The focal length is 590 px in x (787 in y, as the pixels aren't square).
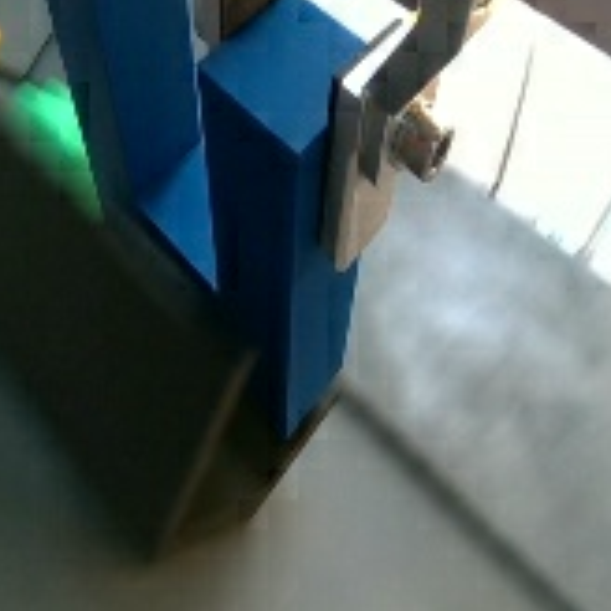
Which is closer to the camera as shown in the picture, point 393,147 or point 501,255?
point 393,147

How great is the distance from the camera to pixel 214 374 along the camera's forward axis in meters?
0.141

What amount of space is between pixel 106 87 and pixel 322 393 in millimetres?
98

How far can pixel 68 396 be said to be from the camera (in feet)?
0.519

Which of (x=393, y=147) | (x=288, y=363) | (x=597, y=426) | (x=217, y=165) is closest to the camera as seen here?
(x=393, y=147)

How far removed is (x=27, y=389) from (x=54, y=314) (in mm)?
19

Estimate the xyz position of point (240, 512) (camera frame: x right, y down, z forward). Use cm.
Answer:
(-2.1, 4.9, 18.6)

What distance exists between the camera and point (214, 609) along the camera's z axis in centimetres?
15.1

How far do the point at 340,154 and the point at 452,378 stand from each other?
0.281 metres

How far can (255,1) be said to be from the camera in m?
0.132

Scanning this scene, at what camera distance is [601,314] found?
412 mm

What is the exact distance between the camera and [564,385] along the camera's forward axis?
38.2cm

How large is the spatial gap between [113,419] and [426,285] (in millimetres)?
299

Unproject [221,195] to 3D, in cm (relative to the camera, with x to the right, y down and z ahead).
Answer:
(-2.1, -2.0, 14.2)

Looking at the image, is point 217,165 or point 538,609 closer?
point 217,165

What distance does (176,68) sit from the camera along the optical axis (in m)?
0.181

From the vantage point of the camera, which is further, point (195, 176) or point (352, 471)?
point (352, 471)

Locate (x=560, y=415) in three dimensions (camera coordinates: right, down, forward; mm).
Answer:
(156, 51, 372)

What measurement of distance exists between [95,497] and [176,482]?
0.027m

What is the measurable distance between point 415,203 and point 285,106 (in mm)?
347

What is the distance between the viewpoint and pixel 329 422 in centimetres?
32.7

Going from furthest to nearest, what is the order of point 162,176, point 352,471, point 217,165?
point 352,471 → point 162,176 → point 217,165

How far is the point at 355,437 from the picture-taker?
0.334 m
